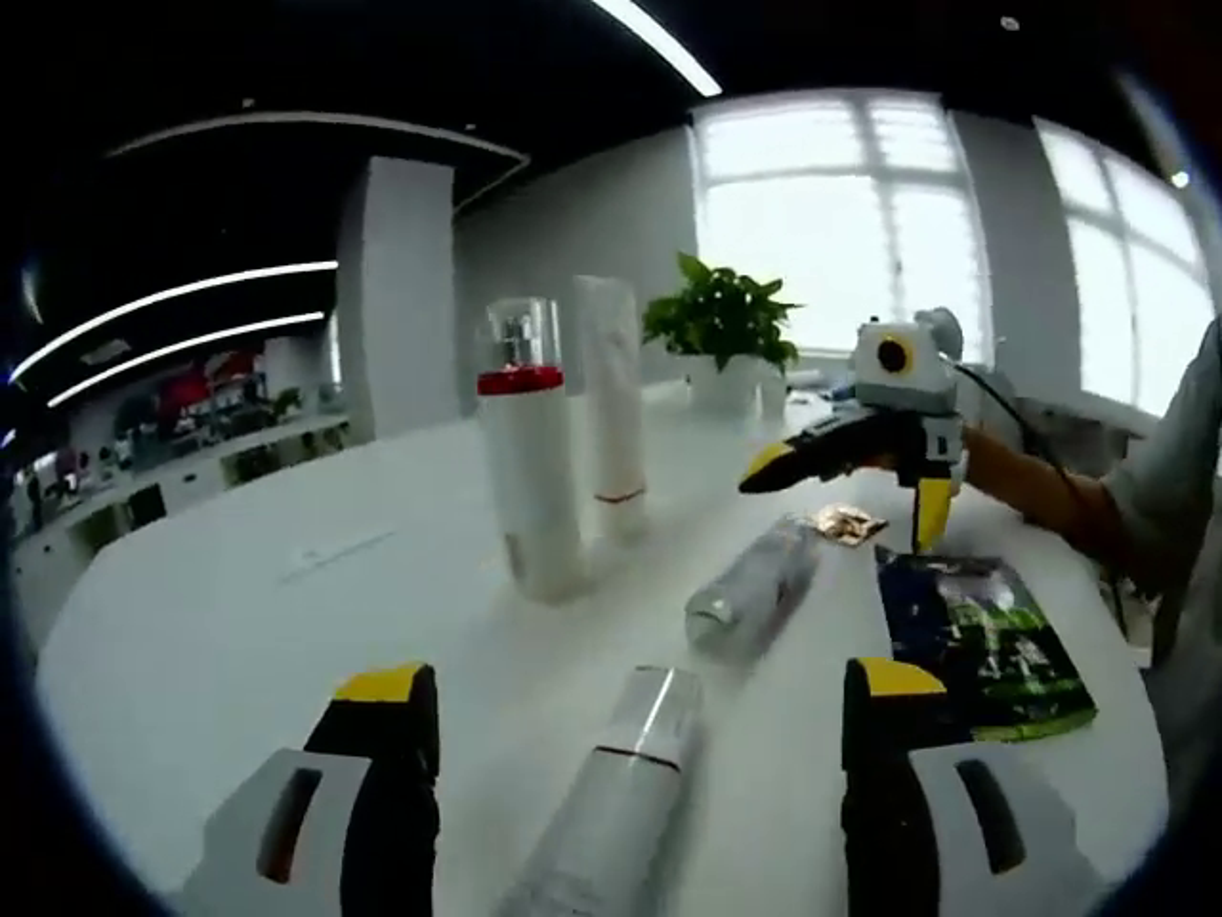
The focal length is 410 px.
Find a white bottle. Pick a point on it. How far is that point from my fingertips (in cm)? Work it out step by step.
Where the fingertips would meet: pixel (621, 639), depth ≈ 12.4 cm
White bottle: pixel (524, 405), depth ≈ 19.1 cm
Forward = object depth - fingertip depth = 19.1 - 12.4 = 6.7 cm
Right of the fingertips ≈ -4.9 cm
Down from the fingertips ≈ -8.8 cm
Straight-line distance = √(forward² + right² + down²) = √(6.7² + (-4.9)² + (-8.8)²) = 12.1 cm
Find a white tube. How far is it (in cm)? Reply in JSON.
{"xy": [608, 319], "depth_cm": 25.6}
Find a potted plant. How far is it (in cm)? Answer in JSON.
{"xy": [722, 323], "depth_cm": 82.6}
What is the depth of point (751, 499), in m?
0.363
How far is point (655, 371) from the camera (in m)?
2.599
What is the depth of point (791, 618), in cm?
19.5
